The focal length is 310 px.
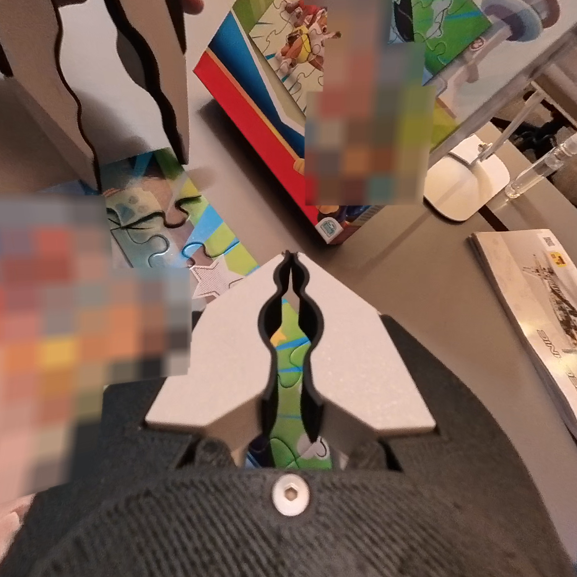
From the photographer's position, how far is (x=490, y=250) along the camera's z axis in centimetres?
29.7

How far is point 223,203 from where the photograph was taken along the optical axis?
23.0cm

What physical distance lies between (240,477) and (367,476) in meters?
0.02

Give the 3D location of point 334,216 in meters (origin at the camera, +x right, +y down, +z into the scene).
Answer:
(0.032, -0.050, 0.212)

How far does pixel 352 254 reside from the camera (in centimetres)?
25.0

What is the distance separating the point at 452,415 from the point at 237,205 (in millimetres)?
204

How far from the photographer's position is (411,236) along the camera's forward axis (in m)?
0.28

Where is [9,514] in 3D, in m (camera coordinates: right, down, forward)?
(-0.117, 0.094, 0.133)

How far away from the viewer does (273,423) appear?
0.08m

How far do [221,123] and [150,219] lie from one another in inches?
4.57

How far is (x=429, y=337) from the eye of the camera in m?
0.24

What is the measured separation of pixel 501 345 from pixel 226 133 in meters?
0.29

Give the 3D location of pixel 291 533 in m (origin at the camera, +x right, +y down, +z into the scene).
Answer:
(0.000, 0.036, 0.046)

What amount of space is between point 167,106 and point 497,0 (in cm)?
19.0

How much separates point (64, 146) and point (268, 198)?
132mm

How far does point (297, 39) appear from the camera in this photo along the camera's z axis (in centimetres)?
20.4

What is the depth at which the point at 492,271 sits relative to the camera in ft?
0.94

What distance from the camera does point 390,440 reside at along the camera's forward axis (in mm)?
63
